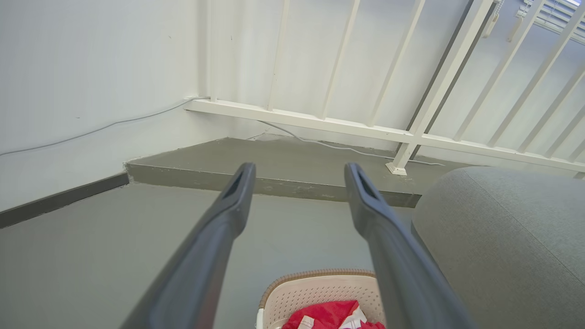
Operator: Need depth of pixel (374,197) from the camera. Use a full sentence.
Robot: Pixel (374,197) sits 0.087 metres from the camera.
Operator: Measure pixel (205,148) to pixel (86,157), straight line. Use a full sentence.
Robot: The 3D distance between pixel (205,148) and pixel (86,157) comes to 0.336 metres.
Operator: closest to cam between pixel (515,53) and pixel (523,316)? Use a full sentence.
Robot: Of pixel (515,53) and pixel (523,316), nearest the camera position is pixel (523,316).
Operator: Can you measure pixel (523,316) to pixel (513,171)? Tell me briefly.
Robot: Straight-line distance, pixel (523,316) to pixel (513,171): 0.353 metres.
Operator: Estimate the distance from the camera to pixel (86,157). Use a full sentence.
Robot: The depth at pixel (86,157) is 0.571 metres.
Operator: Determine whether pixel (205,148) is positioned at a distance of less than 2 metres from the camera.
Robot: yes
Operator: In terms of distance from the camera, does pixel (194,96) exceed pixel (513,171)?
Robot: yes
